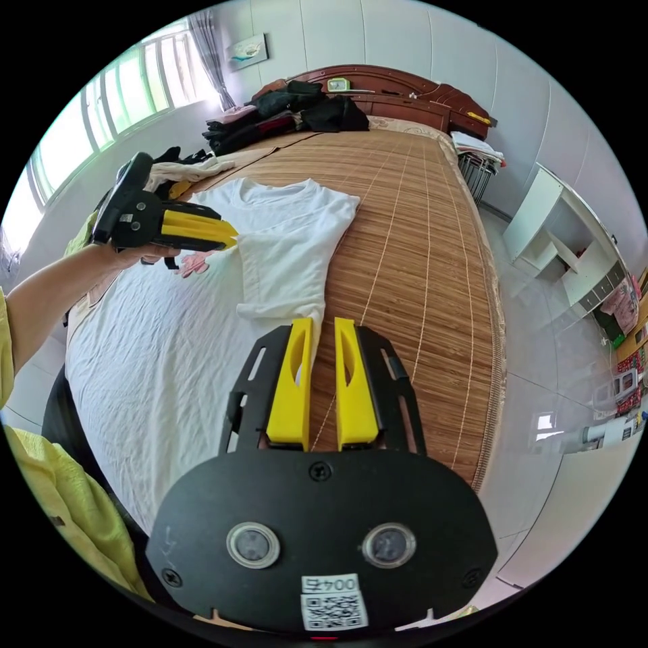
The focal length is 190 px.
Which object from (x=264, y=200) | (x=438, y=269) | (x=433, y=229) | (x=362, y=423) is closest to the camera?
(x=362, y=423)

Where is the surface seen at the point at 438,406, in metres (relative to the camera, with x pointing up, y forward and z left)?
(-0.076, 0.159, -0.111)

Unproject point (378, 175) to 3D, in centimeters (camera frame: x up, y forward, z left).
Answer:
(40.4, 38.8, -13.6)

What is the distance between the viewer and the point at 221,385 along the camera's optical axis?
17.8 centimetres

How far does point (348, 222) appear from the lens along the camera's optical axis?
271 mm

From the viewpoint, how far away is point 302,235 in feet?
0.900

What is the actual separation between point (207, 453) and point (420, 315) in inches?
10.84

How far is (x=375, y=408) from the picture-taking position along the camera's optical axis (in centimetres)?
6.8

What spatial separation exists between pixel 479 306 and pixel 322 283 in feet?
0.702

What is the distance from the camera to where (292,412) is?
0.219ft

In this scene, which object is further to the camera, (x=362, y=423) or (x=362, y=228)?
(x=362, y=228)

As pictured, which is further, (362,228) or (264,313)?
(362,228)

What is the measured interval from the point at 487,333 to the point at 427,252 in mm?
146

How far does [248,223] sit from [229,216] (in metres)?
0.074

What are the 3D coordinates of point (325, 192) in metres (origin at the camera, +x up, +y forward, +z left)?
(0.287, 0.333, 0.002)

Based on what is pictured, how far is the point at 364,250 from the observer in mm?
257

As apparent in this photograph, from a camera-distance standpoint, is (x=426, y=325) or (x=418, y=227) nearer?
(x=426, y=325)

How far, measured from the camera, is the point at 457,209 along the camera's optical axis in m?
0.310

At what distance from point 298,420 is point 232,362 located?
156mm

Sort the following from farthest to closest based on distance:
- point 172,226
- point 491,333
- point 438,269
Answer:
1. point 438,269
2. point 491,333
3. point 172,226

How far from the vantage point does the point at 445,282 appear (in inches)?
8.83

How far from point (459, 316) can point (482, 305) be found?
0.052 meters

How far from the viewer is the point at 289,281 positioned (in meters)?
0.235
